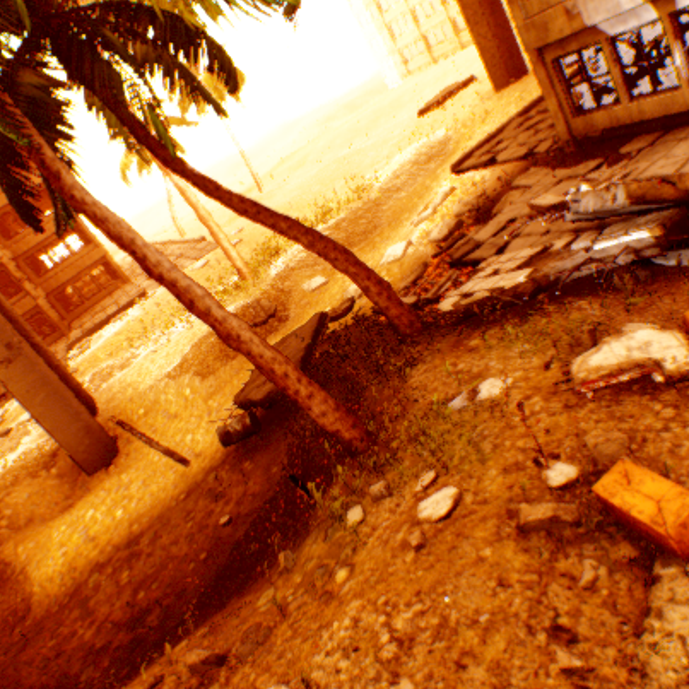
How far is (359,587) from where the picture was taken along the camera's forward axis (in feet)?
16.7

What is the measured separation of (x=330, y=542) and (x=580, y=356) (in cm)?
356

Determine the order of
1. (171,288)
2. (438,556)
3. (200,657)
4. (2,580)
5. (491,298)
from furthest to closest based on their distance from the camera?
(2,580)
(491,298)
(171,288)
(200,657)
(438,556)

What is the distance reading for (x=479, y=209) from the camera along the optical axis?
15799 mm

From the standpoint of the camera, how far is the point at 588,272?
8325mm

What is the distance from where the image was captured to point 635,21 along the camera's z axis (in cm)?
1156

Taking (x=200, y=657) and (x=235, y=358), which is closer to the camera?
(x=200, y=657)

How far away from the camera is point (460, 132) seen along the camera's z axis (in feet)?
82.5

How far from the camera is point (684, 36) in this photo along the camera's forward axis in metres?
15.6

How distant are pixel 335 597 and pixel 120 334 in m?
23.0

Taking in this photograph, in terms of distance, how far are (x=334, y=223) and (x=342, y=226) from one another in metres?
0.55

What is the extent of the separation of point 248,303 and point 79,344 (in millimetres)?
13400

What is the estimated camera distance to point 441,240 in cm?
1585

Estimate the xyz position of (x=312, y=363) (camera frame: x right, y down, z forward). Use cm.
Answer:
(-80, 44, 1284)

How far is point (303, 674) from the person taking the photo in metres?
4.25

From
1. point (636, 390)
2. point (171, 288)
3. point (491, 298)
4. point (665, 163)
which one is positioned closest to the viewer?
point (636, 390)

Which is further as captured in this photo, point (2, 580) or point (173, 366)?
point (173, 366)

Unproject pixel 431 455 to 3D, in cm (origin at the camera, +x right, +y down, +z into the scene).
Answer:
(100, 130, 653)

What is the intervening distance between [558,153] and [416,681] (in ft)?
48.2

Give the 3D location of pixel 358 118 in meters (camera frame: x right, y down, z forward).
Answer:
(1.26, -23.44, 56.65)

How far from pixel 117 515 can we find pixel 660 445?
13.2m

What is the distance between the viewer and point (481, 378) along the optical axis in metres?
7.38
